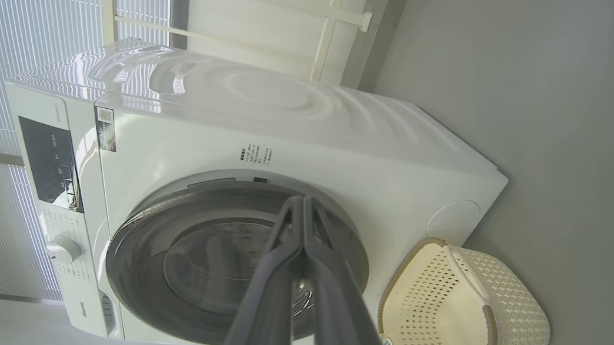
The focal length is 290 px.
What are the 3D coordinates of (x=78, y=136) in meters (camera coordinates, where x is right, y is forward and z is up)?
(-0.325, 0.386, 0.051)

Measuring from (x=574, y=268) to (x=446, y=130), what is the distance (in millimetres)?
344

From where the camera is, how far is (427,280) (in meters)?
0.60

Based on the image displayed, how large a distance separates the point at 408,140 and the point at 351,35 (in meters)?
0.73

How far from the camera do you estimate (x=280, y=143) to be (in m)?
0.42

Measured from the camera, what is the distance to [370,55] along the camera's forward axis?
1.04 m

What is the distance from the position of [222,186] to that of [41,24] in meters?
1.14

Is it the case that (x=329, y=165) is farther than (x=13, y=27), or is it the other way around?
(x=13, y=27)

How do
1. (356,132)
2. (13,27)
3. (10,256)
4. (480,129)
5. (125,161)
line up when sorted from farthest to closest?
(10,256) → (13,27) → (480,129) → (356,132) → (125,161)

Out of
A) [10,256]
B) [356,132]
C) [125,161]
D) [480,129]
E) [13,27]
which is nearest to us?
[125,161]

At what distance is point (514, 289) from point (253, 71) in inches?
25.22

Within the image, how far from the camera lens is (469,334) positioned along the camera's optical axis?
1.887 feet

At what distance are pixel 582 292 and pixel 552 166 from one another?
0.18 meters

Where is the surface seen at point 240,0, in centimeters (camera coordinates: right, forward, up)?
(-23.8, 98.8, 61.9)

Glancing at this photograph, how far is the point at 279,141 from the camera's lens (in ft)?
1.37

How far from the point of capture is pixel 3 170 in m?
1.22

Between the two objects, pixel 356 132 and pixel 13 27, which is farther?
pixel 13 27

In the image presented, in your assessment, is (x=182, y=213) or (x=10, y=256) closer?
(x=182, y=213)

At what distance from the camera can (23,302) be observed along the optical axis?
1641 millimetres

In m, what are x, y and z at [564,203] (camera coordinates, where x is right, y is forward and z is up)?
(0.378, 0.429, -0.045)

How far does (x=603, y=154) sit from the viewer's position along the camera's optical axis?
15.11 inches

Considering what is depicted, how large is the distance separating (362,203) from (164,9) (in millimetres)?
987

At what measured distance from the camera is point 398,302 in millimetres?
633
